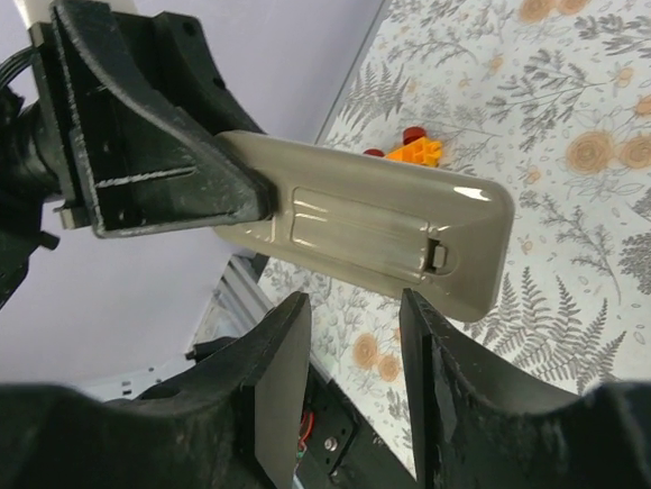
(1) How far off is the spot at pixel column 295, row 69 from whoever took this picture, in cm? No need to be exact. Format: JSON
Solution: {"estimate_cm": 75}
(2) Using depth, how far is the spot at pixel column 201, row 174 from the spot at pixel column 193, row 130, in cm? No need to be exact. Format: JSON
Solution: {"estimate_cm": 2}
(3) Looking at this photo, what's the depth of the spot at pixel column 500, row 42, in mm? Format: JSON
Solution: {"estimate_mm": 500}
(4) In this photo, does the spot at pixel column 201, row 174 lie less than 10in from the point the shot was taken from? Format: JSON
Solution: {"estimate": true}
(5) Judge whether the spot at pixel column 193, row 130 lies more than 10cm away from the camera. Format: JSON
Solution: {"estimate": true}
